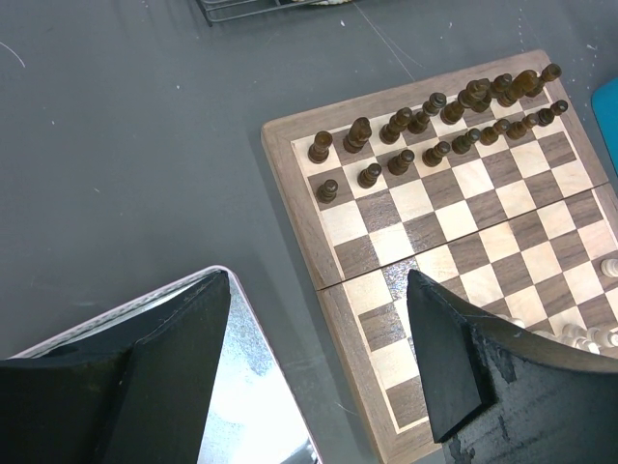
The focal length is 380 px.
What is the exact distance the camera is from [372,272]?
298mm

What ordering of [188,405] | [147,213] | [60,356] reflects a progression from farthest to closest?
[147,213] > [188,405] > [60,356]

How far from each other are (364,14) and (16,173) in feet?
1.116

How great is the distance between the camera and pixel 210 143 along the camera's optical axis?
1.062 ft

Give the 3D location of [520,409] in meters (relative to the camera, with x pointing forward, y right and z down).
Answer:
(0.064, 0.036, 0.030)

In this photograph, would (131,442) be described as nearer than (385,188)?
Yes

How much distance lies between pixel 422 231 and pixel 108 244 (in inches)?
9.95

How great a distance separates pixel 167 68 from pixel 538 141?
1.116ft

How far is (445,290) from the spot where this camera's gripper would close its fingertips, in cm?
5.0

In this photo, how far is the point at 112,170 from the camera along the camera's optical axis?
308 mm

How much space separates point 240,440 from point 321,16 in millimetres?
379

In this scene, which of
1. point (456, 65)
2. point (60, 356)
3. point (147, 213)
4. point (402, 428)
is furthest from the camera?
point (456, 65)

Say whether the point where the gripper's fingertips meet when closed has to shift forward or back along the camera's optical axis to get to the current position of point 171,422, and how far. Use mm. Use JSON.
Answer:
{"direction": "back", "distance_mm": 57}

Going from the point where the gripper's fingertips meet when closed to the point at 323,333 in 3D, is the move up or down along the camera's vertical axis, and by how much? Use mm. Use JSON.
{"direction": "down", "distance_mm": 63}

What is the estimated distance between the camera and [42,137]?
0.305m

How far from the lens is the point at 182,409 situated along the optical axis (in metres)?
0.100

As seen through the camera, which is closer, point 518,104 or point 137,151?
point 137,151

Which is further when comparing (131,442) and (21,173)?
(21,173)

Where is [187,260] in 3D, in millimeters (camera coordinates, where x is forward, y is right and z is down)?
(304, -102, 22)

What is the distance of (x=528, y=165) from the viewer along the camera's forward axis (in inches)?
13.20

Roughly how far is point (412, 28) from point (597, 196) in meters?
0.236

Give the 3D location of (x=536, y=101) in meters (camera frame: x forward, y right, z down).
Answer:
(0.349, 0.208, -0.122)

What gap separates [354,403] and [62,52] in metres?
0.384

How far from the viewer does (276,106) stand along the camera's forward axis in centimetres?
33.8

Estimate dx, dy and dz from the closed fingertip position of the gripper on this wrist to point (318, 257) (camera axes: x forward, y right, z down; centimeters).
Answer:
(14.5, 0.2, 0.0)

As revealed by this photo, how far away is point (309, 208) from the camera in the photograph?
0.300 metres

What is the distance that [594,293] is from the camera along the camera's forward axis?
12.72 inches
